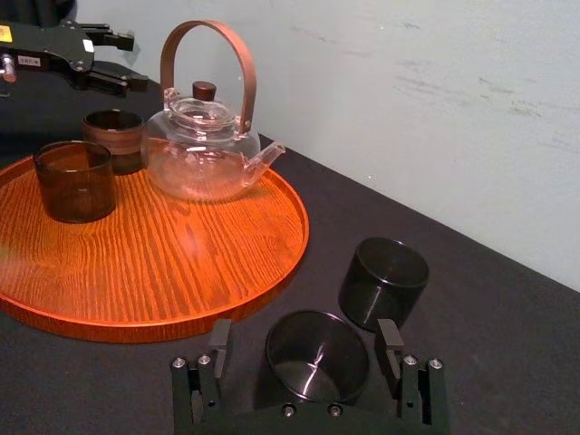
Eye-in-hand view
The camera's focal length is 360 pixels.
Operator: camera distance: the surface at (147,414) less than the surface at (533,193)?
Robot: yep
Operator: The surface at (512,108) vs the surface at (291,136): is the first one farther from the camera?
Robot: nope
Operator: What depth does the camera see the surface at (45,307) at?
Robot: The range from the camera to the surface at (45,307) is 26.5 cm.
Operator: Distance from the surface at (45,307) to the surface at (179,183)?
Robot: Going straight from the surface at (179,183) to the surface at (45,307) covers 18.0 cm.
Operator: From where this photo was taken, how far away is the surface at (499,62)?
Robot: In this image, the depth of the surface at (499,62) is roughly 40.7 cm.
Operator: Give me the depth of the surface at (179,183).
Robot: The estimated depth of the surface at (179,183) from the camera is 39.7 cm.
